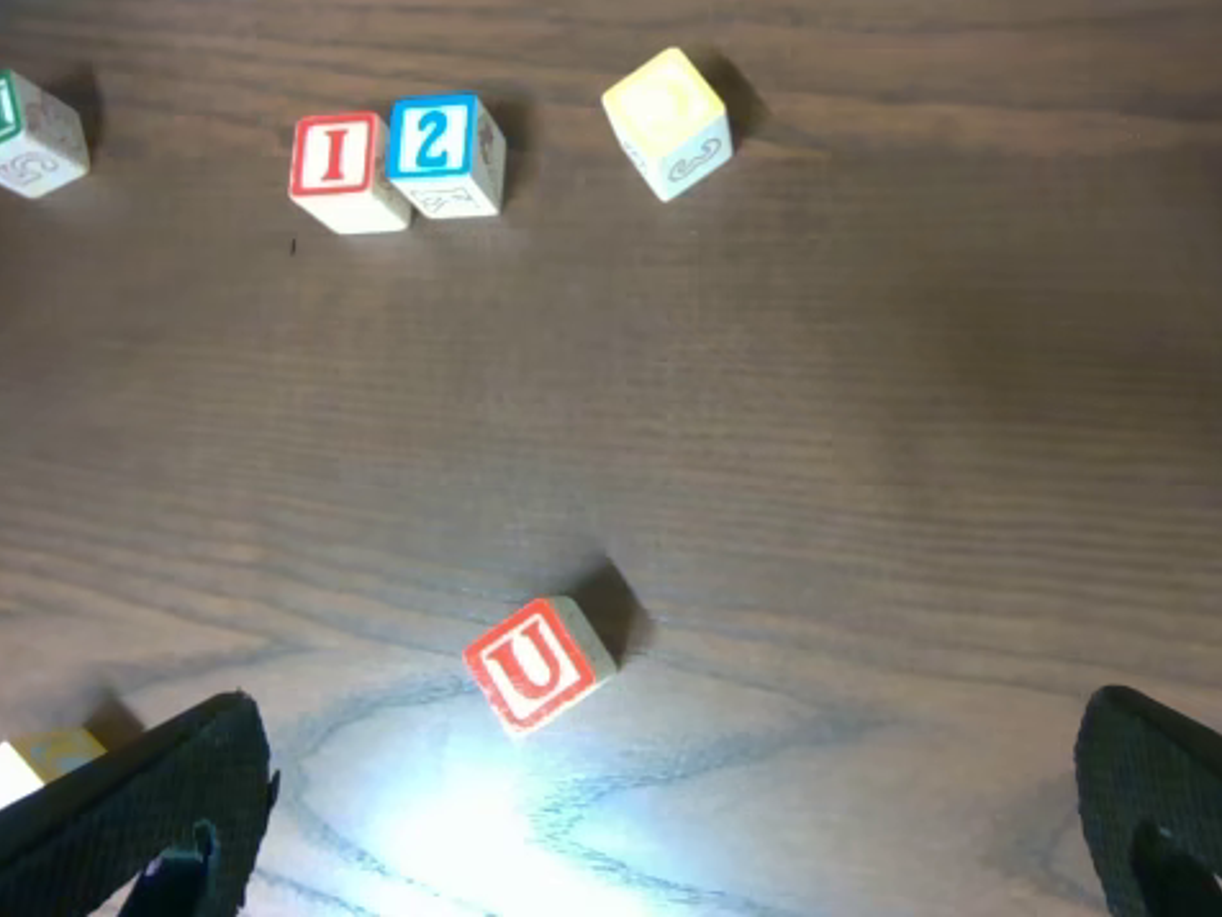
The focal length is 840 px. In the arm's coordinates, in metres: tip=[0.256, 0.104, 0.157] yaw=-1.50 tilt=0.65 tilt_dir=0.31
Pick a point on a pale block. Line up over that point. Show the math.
Pale block: pixel (447, 157)
Going straight down, the gripper lands at: (756, 669)
Offset right in the image: about -0.095 m
Offset up in the image: about 0.160 m
Image right, in the arm's axes = (cos(yaw), sin(yaw)) = (cos(-1.50), sin(-1.50)) = (0.071, -0.997)
Image up, in the arm's axes = (-sin(yaw), cos(yaw)) = (0.997, 0.071)
Move = offset right * image right + offset up * image up = -0.095 * (0.071, -0.997) + 0.160 * (0.997, 0.071) = (0.153, 0.106) m
Goal = tip + move = (0.256, 0.104) + (0.153, 0.106) = (0.409, 0.210) m
Length of the move = sqrt(0.153^2 + 0.106^2) = 0.186 m
Lined up before the move (within 0.02 m)? 0.186 >= 0.02, so no
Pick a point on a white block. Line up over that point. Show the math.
White block: pixel (345, 193)
Going straight down, the gripper lands at: (756, 669)
Offset right in the image: about -0.132 m
Offset up in the image: about 0.152 m
Image right, in the arm's axes = (cos(yaw), sin(yaw)) = (cos(-1.50), sin(-1.50)) = (0.071, -0.997)
Image up, in the arm's axes = (-sin(yaw), cos(yaw)) = (0.997, 0.071)
Move = offset right * image right + offset up * image up = -0.132 * (0.071, -0.997) + 0.152 * (0.997, 0.071) = (0.142, 0.142) m
Goal = tip + move = (0.256, 0.104) + (0.142, 0.142) = (0.398, 0.246) m
Length of the move = sqrt(0.142^2 + 0.142^2) = 0.201 m
Lined up before the move (within 0.02 m)? 0.201 >= 0.02, so no
